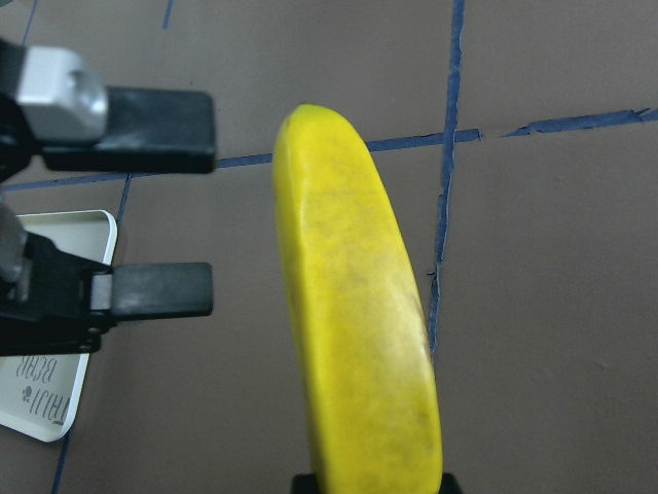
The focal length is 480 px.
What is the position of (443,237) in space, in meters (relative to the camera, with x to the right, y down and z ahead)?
(0.087, -0.006, 0.364)

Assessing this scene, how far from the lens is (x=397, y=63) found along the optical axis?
1.403 ft

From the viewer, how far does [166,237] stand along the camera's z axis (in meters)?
0.52

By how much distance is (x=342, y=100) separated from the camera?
0.45 metres

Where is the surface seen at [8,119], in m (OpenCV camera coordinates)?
(-0.083, -0.032, 0.123)

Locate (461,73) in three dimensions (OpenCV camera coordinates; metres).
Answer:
(0.108, -0.142, 0.393)

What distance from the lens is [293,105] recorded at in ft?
1.57

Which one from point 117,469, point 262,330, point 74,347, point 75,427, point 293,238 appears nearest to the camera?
point 293,238

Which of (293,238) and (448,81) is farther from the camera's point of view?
(448,81)

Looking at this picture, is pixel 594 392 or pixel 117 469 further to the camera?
pixel 117 469

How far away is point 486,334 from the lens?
0.33 metres

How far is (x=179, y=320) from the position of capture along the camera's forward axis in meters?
0.48

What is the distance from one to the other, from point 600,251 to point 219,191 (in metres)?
0.35

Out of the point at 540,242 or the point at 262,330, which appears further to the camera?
the point at 262,330

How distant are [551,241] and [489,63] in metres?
0.16

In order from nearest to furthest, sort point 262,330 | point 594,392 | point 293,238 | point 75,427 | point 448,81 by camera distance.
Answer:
point 293,238 → point 594,392 → point 448,81 → point 262,330 → point 75,427

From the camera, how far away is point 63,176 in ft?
2.18

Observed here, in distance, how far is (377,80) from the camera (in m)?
0.43

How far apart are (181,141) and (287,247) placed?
0.05 metres

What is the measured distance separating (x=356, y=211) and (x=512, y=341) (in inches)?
9.32

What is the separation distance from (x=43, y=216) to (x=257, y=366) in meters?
0.43

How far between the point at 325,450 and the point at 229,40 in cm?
54.1

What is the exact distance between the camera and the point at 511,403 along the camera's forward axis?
311 mm
